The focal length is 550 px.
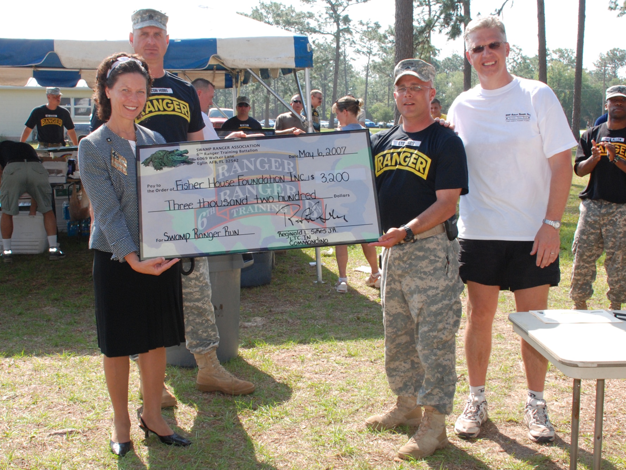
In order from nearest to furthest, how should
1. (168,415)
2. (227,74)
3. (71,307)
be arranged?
(168,415)
(71,307)
(227,74)

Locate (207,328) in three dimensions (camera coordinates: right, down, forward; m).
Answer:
(-0.69, 0.61, 3.55)

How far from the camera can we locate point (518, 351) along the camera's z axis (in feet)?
13.9

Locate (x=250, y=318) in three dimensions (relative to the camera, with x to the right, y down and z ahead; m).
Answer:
(-0.59, 0.79, 5.15)

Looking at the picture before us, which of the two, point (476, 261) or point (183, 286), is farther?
point (183, 286)

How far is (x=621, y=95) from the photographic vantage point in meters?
4.59

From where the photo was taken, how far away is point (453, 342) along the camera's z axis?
2.72 meters

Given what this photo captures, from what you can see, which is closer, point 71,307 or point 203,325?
point 203,325

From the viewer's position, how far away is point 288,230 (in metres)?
2.62

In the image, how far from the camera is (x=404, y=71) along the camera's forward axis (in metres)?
2.60

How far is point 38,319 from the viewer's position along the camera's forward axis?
5.12 metres

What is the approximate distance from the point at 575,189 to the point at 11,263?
1362cm

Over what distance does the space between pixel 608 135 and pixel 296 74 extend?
4.20 meters

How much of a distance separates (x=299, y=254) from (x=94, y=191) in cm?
549

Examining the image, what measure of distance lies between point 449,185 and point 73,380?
9.38ft

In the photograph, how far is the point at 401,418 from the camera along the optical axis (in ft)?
9.90

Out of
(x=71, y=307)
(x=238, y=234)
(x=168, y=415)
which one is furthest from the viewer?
(x=71, y=307)

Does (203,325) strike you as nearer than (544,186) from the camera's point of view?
No

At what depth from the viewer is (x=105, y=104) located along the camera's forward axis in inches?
105

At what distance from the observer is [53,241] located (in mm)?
7379

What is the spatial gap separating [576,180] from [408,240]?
16545mm

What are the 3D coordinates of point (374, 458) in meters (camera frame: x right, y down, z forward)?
(0.31, 1.13, 2.77)

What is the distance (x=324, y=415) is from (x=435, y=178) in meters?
1.59
